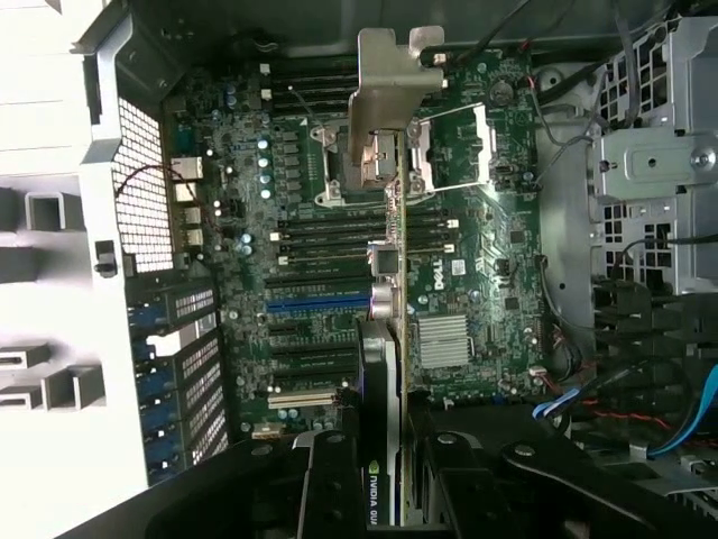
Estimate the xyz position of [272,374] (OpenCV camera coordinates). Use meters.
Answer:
(-0.075, 0.087, 0.386)

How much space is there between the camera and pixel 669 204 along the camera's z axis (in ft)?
1.048

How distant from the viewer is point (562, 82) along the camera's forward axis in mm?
393

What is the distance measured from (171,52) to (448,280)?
27.2cm

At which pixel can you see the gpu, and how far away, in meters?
(387,372), 0.141 meters

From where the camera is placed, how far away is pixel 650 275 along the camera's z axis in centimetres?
34.3

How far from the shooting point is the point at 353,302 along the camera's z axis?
0.380 meters

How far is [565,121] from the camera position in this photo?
0.396 meters

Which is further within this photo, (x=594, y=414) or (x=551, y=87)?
(x=551, y=87)

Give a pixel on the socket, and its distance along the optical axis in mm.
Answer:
[454, 147], 380 mm

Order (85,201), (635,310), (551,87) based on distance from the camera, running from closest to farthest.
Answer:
1. (85,201)
2. (635,310)
3. (551,87)

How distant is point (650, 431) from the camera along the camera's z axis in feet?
1.073

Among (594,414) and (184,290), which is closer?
(184,290)

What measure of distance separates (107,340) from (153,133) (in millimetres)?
167

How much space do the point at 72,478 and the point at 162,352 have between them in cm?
23.9

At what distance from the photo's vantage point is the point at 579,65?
39.7 centimetres

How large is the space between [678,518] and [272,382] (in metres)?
0.341

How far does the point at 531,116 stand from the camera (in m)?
0.382

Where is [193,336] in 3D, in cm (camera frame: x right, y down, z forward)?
(-11.8, 4.4, 31.6)
